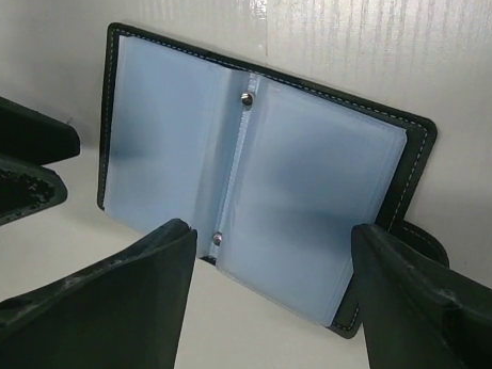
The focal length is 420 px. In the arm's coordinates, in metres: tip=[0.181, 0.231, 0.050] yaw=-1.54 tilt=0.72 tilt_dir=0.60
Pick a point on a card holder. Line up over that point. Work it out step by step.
Card holder: at (271, 161)
Going straight down, the gripper lands at: (309, 202)
Error right in the picture ≈ -0.018 m
Error up in the picture ≈ 0.017 m
Picture right, in the arm's axes = (cos(yaw), sin(yaw)) = (cos(-1.54), sin(-1.54)) = (0.031, -1.000)
Picture up, in the arm's axes = (-sin(yaw), cos(yaw)) = (1.000, 0.031)
Move = error right · picture right + error up · picture up = -0.018 · (0.031, -1.000) + 0.017 · (1.000, 0.031) = (0.016, 0.019) m
Target = tip + move = (0.181, 0.231) + (0.016, 0.019) = (0.197, 0.250) m
Length of the move = √(0.016² + 0.019²) = 0.025 m
Lined up before moving (within 0.02 m)? 0.025 ≥ 0.02, so no
